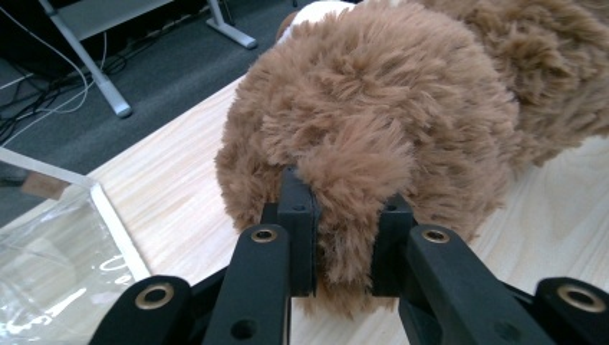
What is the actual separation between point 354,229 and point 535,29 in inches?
4.30

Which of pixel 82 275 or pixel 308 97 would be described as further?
pixel 82 275

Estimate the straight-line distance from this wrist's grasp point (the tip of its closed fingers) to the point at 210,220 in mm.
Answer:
183

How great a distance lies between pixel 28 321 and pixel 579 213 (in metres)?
0.418

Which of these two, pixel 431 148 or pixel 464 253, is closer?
pixel 464 253

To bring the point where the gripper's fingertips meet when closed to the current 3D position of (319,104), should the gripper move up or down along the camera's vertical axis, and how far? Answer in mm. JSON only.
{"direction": "up", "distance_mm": 29}

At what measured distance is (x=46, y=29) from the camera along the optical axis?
1547 millimetres

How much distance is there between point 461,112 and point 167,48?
2.178m

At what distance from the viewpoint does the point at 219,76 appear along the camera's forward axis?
5.354 feet

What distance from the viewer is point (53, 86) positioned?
5.794 feet

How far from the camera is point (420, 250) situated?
69 mm

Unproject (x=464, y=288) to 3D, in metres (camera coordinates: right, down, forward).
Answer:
(0.029, 0.021, 0.057)

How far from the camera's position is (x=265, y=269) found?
0.204 feet

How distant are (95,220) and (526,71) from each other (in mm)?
336

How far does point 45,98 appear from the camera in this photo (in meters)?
1.749

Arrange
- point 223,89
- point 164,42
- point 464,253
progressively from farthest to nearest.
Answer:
point 164,42
point 223,89
point 464,253

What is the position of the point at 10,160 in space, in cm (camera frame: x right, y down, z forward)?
(-23.4, -1.0, 24.7)

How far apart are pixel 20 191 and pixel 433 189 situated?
334 mm

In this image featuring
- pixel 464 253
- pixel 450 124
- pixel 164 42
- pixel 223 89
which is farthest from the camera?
pixel 164 42

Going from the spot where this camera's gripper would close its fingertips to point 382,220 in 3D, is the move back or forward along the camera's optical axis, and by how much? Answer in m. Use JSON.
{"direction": "back", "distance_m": 0.030}

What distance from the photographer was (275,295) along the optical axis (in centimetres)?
5.5

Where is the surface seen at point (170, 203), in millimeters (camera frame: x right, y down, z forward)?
(-124, 28, 288)

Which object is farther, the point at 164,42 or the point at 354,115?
the point at 164,42

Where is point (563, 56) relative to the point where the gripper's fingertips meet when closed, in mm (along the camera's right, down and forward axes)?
(88, -51, 3)

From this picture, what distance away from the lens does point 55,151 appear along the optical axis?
1434mm

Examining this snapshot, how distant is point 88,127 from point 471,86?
1.809 metres

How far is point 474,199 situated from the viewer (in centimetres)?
11.2
